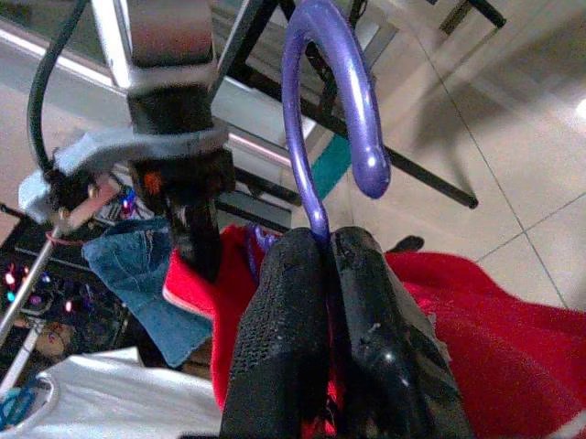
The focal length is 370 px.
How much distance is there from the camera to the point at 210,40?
213 mm

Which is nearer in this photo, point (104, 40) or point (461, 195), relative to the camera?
point (104, 40)

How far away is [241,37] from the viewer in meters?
0.533

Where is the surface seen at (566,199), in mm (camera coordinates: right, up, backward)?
(545, 41, -751)

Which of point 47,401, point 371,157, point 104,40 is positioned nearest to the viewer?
point 371,157

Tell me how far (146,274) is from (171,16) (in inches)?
26.98

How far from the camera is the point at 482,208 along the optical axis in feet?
2.985

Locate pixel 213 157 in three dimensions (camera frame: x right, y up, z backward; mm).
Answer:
(-52, 39, -233)

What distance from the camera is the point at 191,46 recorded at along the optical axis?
20.9cm

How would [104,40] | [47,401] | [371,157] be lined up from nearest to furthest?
[371,157]
[104,40]
[47,401]

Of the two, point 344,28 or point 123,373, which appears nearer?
point 344,28

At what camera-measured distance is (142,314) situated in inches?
28.94

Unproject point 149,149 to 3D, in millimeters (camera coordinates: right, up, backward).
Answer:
(-84, 40, -213)

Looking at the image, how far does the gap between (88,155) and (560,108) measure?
95.5 cm

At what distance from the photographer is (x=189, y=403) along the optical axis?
83.4cm

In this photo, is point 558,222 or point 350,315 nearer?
point 350,315

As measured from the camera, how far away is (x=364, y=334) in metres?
0.060

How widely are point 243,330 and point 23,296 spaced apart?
881mm

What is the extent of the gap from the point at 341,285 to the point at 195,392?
910 mm

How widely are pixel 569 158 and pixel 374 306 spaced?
0.908 meters

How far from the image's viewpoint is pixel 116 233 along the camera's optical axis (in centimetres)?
85.3

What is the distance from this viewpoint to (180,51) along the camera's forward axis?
0.680ft

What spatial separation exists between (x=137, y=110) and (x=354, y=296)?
0.192 m
